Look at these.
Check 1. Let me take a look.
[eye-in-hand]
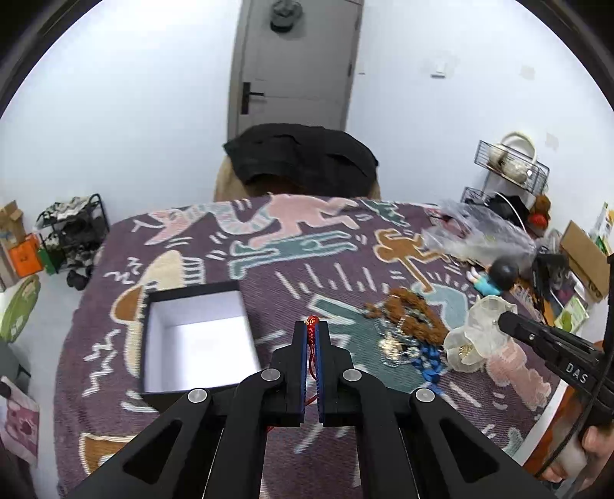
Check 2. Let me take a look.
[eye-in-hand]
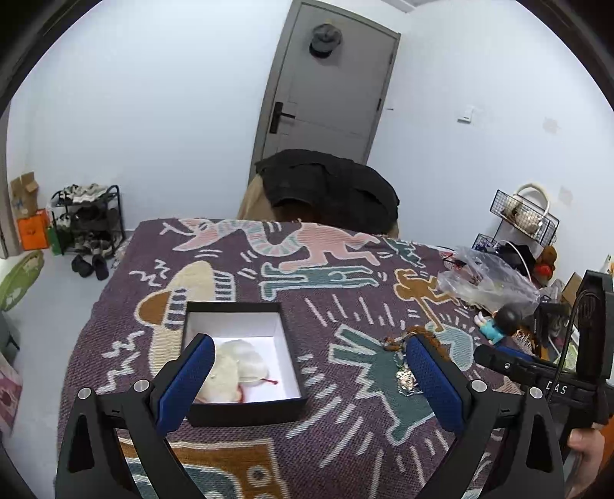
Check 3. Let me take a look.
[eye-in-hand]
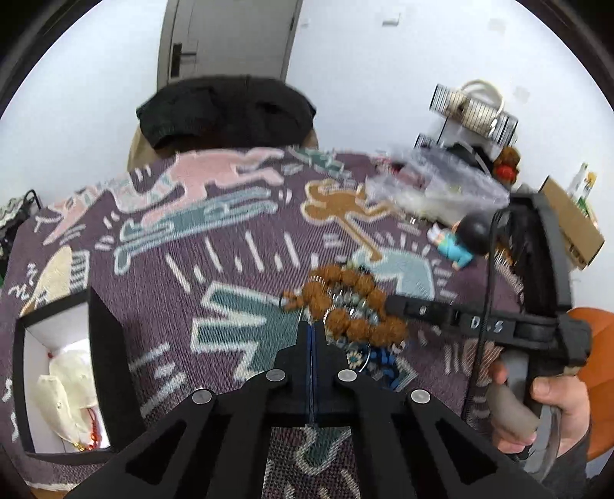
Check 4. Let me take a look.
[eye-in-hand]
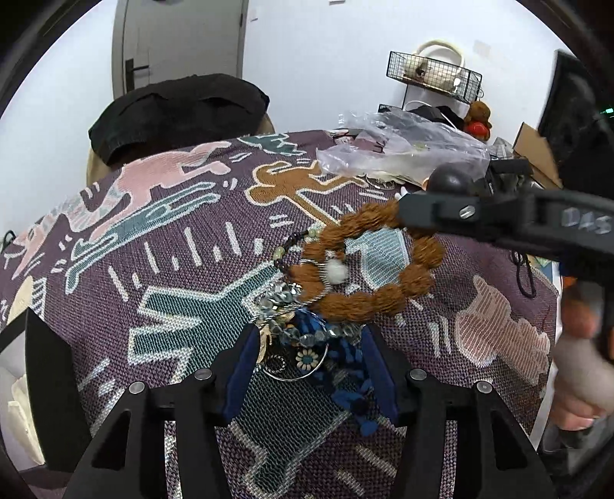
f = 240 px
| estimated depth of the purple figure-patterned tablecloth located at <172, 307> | 163 mm |
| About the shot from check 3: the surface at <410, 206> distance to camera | 360 mm |
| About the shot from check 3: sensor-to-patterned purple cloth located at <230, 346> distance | 175 mm |
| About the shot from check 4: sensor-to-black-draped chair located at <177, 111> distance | 414 mm |
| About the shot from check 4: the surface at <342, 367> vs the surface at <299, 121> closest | the surface at <342, 367> |
